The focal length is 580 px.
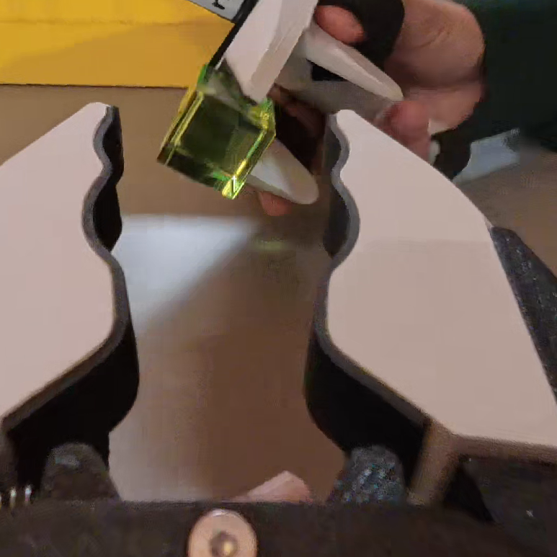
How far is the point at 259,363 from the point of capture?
231 mm

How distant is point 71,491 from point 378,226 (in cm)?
5.6

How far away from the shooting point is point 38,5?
0.331 meters

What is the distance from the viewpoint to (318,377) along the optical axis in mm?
81

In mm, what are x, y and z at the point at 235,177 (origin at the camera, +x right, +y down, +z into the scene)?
(-12, -29, 159)

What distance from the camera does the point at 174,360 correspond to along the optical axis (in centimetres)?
23.1

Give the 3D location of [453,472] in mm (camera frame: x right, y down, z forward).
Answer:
(18, 20, 70)

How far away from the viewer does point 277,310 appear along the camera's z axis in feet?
0.820

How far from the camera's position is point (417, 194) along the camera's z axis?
99 millimetres

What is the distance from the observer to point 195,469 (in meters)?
0.203

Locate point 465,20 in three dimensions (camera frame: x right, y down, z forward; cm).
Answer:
(8.8, -12.2, 26.1)

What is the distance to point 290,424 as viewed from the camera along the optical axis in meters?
0.216

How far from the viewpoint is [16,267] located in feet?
0.270
